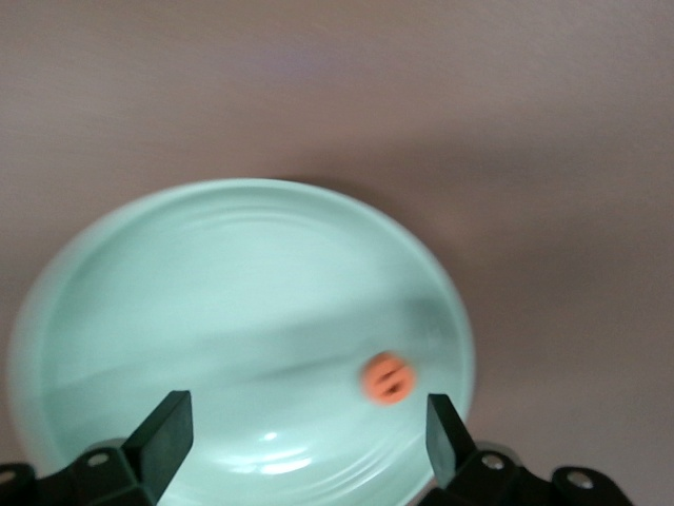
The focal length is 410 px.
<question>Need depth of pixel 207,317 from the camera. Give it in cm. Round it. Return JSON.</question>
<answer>{"estimate_cm": 20}</answer>
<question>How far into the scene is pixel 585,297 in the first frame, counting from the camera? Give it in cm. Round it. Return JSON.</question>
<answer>{"estimate_cm": 22}</answer>
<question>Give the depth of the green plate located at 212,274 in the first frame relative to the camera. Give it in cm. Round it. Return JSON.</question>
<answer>{"estimate_cm": 19}</answer>
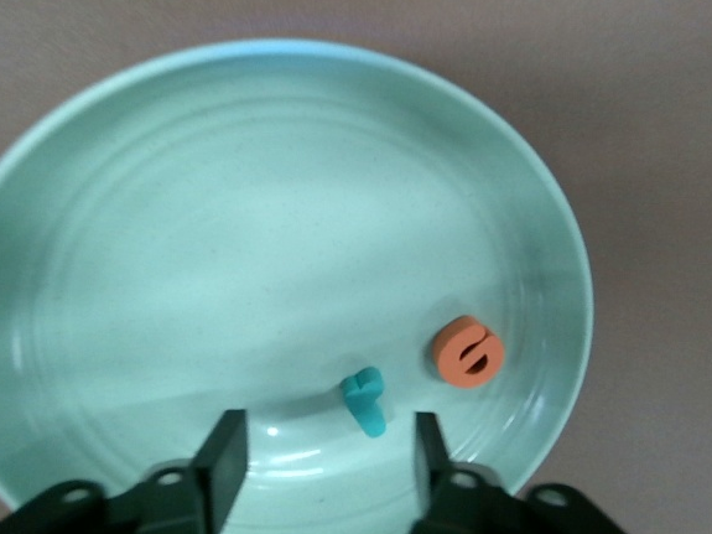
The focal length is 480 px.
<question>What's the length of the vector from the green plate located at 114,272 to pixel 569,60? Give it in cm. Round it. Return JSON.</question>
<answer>{"estimate_cm": 16}</answer>
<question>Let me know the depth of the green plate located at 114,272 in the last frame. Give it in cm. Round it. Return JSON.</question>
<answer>{"estimate_cm": 15}</answer>
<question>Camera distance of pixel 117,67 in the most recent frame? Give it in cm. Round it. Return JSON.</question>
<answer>{"estimate_cm": 14}</answer>
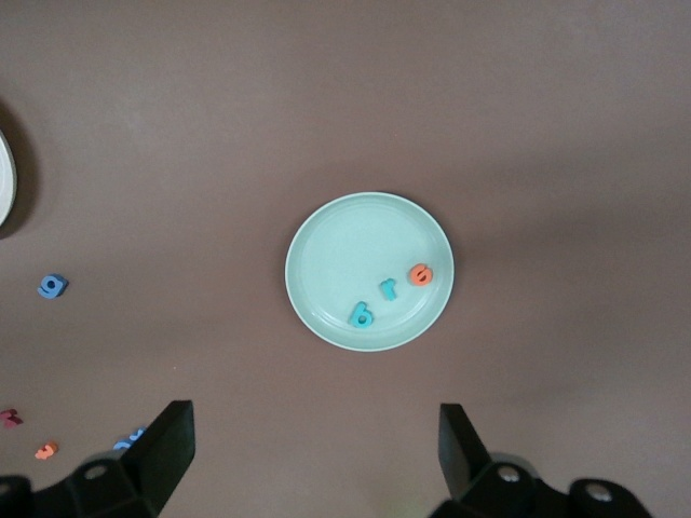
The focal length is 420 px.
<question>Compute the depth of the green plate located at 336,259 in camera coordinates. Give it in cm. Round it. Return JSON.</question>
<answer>{"estimate_cm": 51}</answer>
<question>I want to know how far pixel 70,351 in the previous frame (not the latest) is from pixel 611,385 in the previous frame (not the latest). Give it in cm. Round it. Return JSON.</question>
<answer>{"estimate_cm": 21}</answer>
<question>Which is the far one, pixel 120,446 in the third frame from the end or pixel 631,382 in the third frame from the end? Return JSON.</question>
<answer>{"estimate": "pixel 631,382 in the third frame from the end"}</answer>
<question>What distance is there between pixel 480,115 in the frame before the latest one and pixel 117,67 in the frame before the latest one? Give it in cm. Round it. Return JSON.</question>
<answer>{"estimate_cm": 10}</answer>
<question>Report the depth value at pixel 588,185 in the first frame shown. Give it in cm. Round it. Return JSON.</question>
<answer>{"estimate_cm": 20}</answer>
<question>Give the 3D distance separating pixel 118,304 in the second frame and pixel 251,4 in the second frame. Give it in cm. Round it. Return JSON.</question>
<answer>{"estimate_cm": 10}</answer>
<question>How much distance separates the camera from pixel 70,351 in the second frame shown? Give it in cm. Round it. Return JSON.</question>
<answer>{"estimate_cm": 16}</answer>
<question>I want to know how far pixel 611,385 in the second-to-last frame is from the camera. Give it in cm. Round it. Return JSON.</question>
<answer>{"estimate_cm": 20}</answer>
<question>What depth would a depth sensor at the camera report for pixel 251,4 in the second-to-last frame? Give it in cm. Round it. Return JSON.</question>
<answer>{"estimate_cm": 13}</answer>
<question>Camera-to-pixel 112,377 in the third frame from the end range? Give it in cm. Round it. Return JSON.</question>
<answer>{"estimate_cm": 19}</answer>
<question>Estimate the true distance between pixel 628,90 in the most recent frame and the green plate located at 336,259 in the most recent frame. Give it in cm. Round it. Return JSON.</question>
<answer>{"estimate_cm": 37}</answer>
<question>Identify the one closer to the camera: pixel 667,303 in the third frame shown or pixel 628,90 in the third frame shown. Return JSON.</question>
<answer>{"estimate": "pixel 628,90 in the third frame shown"}</answer>
